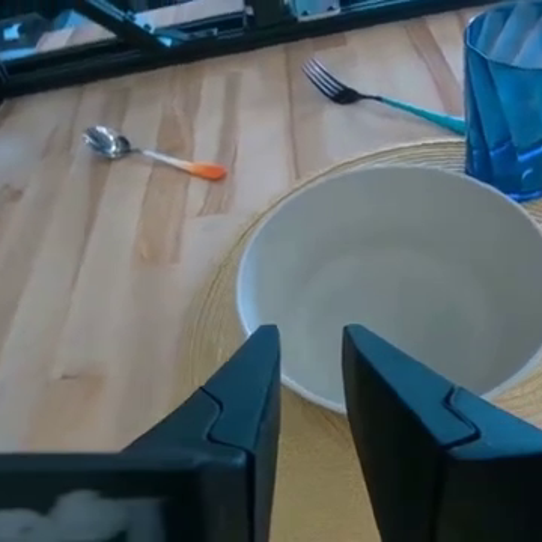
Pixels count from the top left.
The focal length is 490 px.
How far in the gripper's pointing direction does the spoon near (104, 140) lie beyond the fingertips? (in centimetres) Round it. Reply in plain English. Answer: The approach-axis offset between the TCP and the spoon near (104, 140) is 41 cm.
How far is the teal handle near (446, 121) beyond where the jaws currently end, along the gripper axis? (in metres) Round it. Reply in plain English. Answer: Ignoring sideways offset, the teal handle near (446, 121) is ahead of the fingertips along the gripper's axis by 0.35 m.
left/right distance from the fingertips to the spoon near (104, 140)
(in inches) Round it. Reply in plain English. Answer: I need to move sideways to line up with the spoon near (104, 140), and the move is 7 in to the left.
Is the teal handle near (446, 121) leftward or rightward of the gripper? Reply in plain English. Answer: To bring the tool in line with the teal handle near (446, 121), nudge it right.
